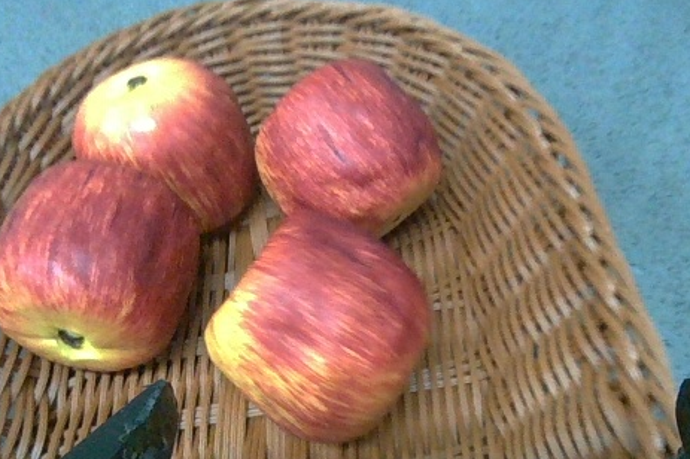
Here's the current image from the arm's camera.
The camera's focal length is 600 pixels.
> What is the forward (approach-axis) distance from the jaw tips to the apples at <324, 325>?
0.063 meters.
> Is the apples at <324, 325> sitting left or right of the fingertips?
Left.
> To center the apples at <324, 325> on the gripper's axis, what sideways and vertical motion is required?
Left 0.020 meters, down 0.032 meters.
